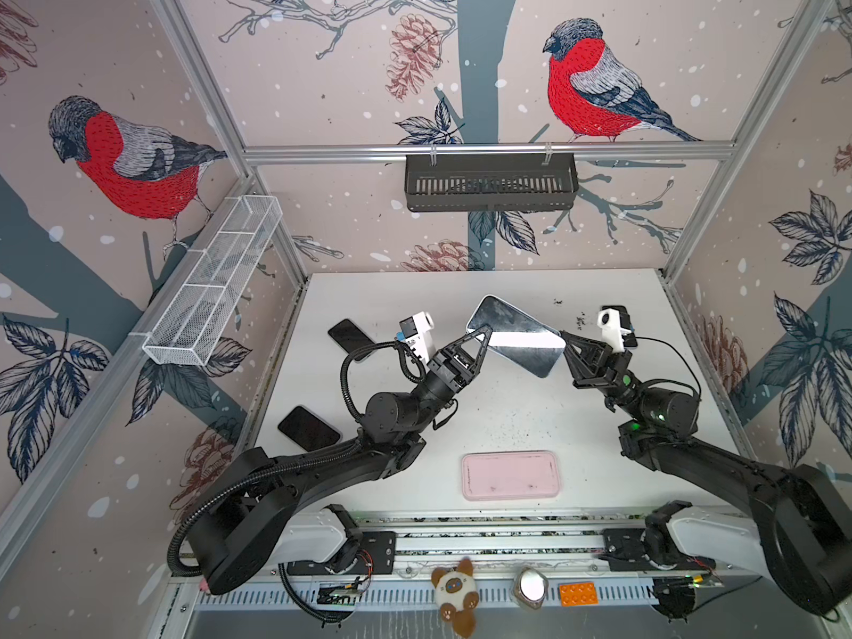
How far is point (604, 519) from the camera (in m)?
0.811
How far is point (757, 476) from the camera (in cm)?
47.4
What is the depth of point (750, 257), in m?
0.939
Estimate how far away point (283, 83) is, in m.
0.878
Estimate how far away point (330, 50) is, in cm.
82.7
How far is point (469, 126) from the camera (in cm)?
95.6
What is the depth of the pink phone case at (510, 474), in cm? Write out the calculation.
Actual span: about 20.5 cm
Edges: (461, 476), (558, 472)
Apparent span = sqrt((558 - 461)^2 + (476 - 472)^2) = 97 px
Focal length: about 390 px
Distance = focal length * actual span / apparent span = 390 * 20.5 / 97 = 82.4 cm
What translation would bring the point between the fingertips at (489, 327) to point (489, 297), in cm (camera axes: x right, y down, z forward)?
0.0, -4.8, -0.1
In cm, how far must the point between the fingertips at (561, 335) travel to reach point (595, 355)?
6.4
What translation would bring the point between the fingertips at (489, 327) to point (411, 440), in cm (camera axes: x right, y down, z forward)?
-12.2, 17.8, 0.0
